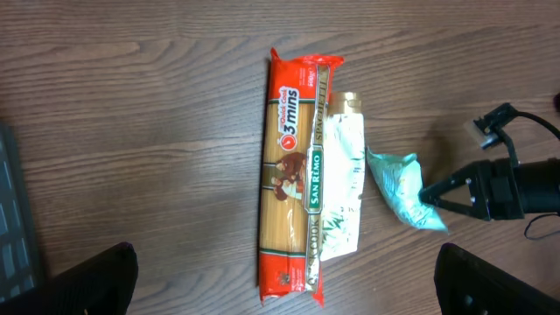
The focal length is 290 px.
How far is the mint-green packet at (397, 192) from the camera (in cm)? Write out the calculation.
True size ≈ 5.2 cm
Edges: (385, 198), (421, 183)
Size in the image = √((421 - 385)² + (198 - 183)²) = 39 px
Distance = focal length · true size / size in the image = 290 · 5.2 / 39 = 38.7 cm
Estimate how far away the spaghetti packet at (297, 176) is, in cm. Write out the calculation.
True size ≈ 28.3 cm
Edges: (288, 292), (307, 56)
Size in the image = √((307 - 288)² + (292 - 56)²) = 237 px
Distance = focal length · true size / size in the image = 290 · 28.3 / 237 = 34.6 cm
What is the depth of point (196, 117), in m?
0.35
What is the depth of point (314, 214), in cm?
33.3
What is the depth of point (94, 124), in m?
0.32
